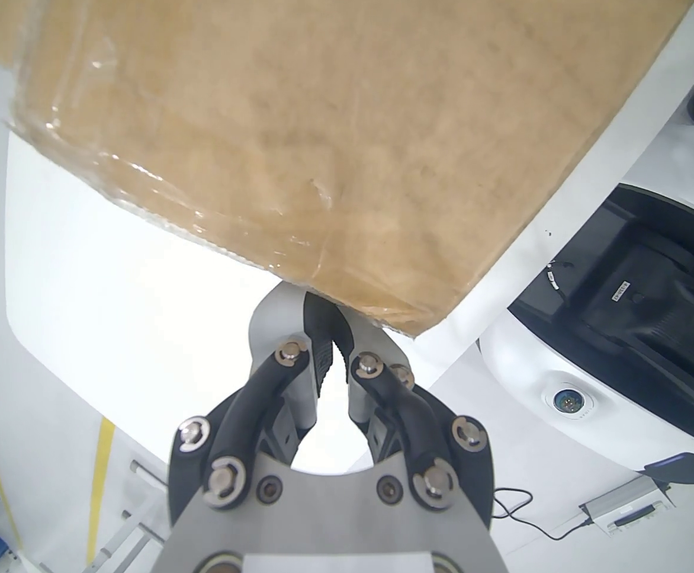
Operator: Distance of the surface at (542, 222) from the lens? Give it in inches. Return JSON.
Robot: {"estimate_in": 8.5}
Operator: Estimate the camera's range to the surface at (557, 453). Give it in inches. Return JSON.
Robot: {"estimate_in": 36.0}
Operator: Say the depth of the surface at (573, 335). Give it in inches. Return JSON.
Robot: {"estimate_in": 22.8}
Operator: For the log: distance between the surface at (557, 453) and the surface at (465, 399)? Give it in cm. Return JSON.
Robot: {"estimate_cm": 35.5}
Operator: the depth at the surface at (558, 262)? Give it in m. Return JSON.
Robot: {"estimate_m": 0.555}
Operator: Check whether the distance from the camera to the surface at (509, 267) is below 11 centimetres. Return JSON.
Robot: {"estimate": false}
